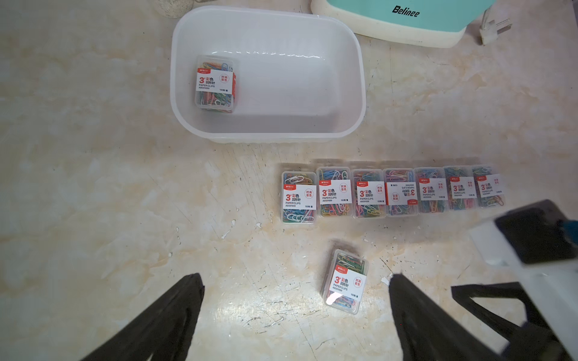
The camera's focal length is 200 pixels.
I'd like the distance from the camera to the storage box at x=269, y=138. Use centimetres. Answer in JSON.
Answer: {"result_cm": 24.6}
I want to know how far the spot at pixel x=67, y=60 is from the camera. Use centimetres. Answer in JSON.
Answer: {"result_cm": 28.1}
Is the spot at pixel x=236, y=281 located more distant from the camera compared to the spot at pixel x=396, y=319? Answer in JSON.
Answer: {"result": true}
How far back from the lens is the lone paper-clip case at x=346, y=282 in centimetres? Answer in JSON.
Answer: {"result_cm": 27.4}
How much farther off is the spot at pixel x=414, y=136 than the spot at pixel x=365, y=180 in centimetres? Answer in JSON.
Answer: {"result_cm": 4.8}
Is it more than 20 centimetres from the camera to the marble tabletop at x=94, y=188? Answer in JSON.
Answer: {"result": true}
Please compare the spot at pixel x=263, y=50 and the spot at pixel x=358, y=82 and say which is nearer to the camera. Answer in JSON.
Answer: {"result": "spot at pixel x=358, y=82"}
